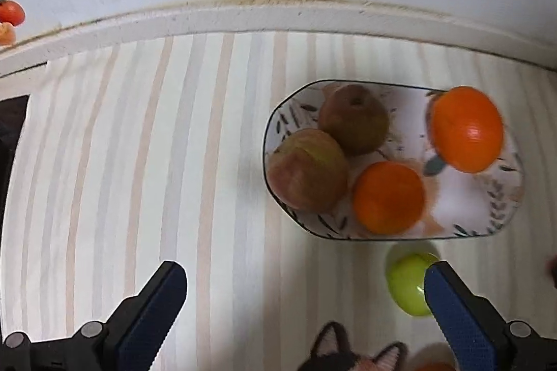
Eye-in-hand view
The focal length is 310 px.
(1) In a per-half count of items, which half's total, left or right, does the orange at column 387, row 195 not add to?
Solution: left
(2) The orange at column 387, row 195 would end up on which side, left or right, if the picture were turned through 360°?
Solution: right
